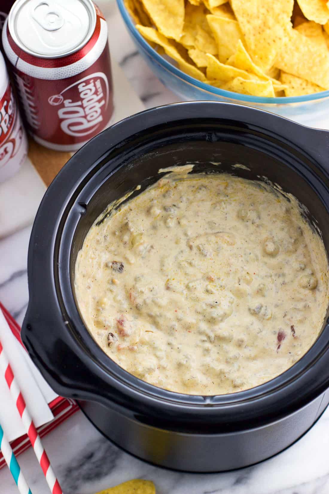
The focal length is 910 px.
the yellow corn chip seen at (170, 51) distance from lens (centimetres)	69.1
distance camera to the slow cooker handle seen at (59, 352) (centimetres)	53.8
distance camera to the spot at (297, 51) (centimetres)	69.2
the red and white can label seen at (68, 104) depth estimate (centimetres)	66.4
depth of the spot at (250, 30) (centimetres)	68.8
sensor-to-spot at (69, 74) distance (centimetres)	63.7
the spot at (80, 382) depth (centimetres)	53.3
